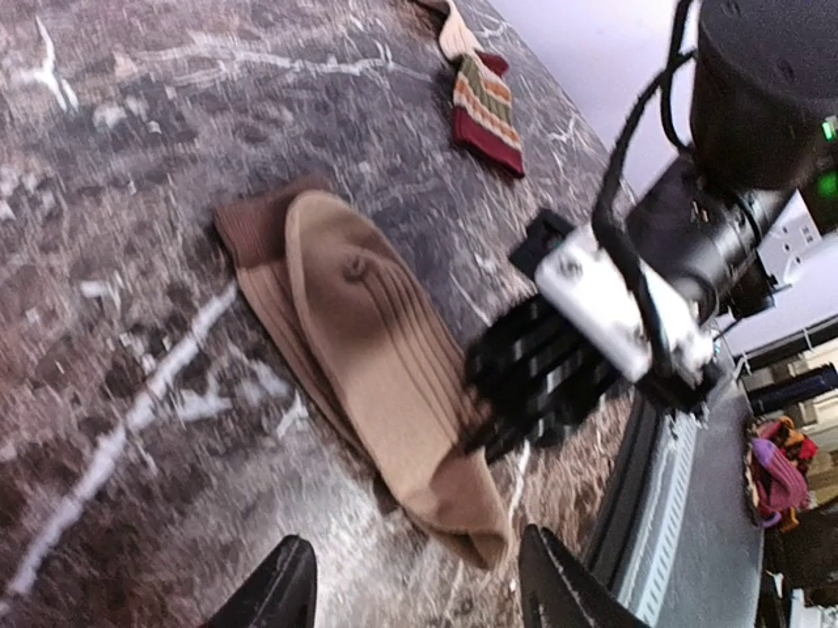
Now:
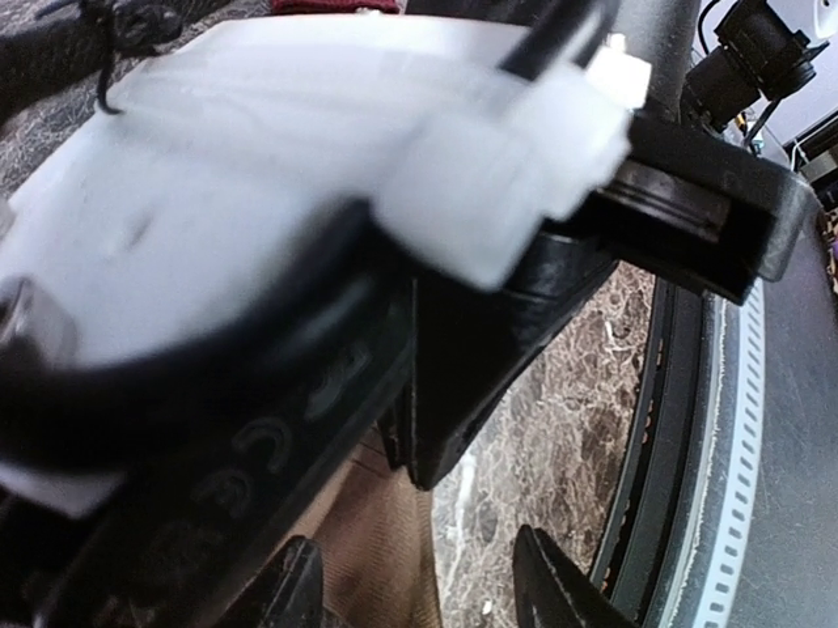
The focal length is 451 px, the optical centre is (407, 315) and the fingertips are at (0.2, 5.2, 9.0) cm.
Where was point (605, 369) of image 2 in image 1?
[593, 460]
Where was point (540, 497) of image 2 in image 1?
[550, 522]
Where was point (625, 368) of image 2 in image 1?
[603, 465]
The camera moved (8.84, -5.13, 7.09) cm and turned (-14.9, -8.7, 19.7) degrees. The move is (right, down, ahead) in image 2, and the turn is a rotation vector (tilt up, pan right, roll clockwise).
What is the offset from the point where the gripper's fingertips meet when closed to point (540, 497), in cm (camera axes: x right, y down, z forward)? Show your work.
Match in image 1: (550, 522)
Lens distortion: significant, but it mostly cancels in the depth
Without the rotation = (550, 522) rotated by (14.9, 8.7, -19.7) degrees = (659, 334)
Parallax in y = 334 - 497 = -163 px
Pixels from centre = 334 - 315 = 19 px
Depth = (focal length · move down - pixels from centre · move ahead) / parallax = (451 · (-5.13) - 19 · 7.09) / (-163) = (-2313.63 - 134.71) / (-163) = -2448.34 / (-163) = 15.0 cm
Right of the camera ≈ 4.8 cm
Down from the camera ≈ 6.6 cm
Offset = (right, down, depth) - fingertips = (4.8, 6.6, 15.0) - (0.2, 5.2, 9.0) = (4.6, 1.4, 6.0) cm
Between the fingers? no
